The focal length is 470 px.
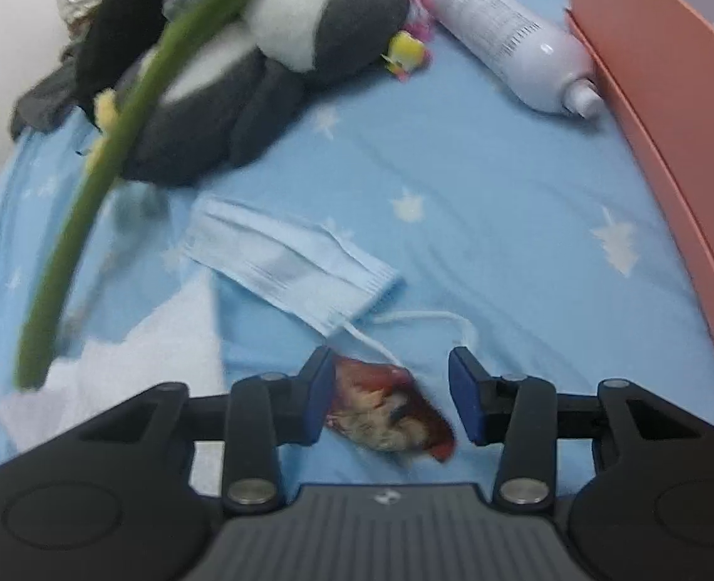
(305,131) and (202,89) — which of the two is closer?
(202,89)

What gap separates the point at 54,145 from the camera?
0.632 m

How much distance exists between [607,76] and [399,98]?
0.164m

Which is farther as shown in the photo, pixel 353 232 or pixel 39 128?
pixel 39 128

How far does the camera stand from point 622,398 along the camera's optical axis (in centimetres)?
7.9

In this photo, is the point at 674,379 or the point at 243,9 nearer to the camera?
the point at 674,379

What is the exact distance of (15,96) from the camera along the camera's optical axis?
1.218 meters

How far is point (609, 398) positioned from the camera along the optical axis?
79 millimetres

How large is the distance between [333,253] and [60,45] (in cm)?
190.0

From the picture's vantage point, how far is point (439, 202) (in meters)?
0.274

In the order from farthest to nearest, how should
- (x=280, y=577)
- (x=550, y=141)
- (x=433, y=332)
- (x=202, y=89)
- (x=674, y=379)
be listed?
1. (x=202, y=89)
2. (x=550, y=141)
3. (x=433, y=332)
4. (x=674, y=379)
5. (x=280, y=577)

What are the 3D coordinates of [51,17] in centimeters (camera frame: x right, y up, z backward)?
(-126.8, 104.8, -133.0)

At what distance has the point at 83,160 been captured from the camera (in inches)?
20.97

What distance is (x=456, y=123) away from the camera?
0.304m

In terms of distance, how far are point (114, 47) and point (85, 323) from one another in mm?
404

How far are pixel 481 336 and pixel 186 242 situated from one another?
226 millimetres

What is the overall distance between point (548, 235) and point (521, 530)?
206 millimetres

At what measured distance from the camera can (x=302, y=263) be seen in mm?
284

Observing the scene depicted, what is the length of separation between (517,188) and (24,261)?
0.540m

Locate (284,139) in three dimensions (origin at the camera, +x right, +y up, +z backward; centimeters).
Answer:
(-6.1, 12.3, -36.6)

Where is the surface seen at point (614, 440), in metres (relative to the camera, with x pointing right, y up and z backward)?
(0.042, -0.026, -0.066)

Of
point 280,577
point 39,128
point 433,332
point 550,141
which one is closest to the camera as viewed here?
point 280,577

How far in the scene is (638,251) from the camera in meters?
0.205
